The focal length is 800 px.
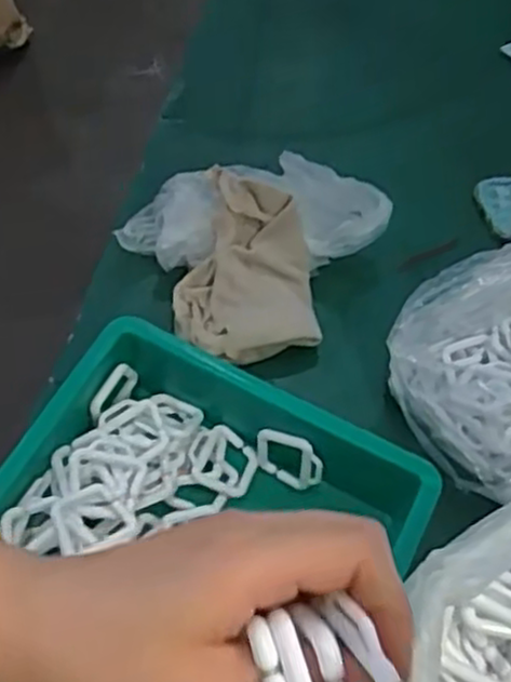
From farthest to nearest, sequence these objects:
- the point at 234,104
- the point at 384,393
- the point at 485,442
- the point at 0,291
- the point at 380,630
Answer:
the point at 0,291, the point at 234,104, the point at 384,393, the point at 485,442, the point at 380,630

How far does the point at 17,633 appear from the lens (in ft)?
0.851

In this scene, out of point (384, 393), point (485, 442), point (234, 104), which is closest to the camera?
point (485, 442)

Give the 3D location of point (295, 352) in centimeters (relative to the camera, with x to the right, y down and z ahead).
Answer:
(3.5, 1.0, 69.2)

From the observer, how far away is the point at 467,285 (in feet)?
2.022

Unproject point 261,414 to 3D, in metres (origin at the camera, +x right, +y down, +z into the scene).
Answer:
(0.005, 0.054, 0.592)

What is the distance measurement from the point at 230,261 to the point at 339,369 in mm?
134

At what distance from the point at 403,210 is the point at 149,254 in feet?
0.843

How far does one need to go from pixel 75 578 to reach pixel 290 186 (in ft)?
1.638

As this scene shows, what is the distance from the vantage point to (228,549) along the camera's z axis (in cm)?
25.8

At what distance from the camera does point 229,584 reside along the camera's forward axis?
254 mm

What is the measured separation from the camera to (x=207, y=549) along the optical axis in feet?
0.854

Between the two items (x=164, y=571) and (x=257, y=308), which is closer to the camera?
(x=164, y=571)

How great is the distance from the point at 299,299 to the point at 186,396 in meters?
0.141

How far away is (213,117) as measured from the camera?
2.818ft

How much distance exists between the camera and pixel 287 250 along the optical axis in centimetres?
71.3

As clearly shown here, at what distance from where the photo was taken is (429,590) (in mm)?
345

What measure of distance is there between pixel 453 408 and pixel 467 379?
0.081 ft

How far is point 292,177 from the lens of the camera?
2.336 feet

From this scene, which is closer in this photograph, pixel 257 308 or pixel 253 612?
pixel 253 612

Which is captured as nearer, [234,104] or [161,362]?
[161,362]

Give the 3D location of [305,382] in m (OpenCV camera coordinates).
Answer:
(0.043, 0.035, 0.683)

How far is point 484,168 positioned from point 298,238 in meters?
0.248
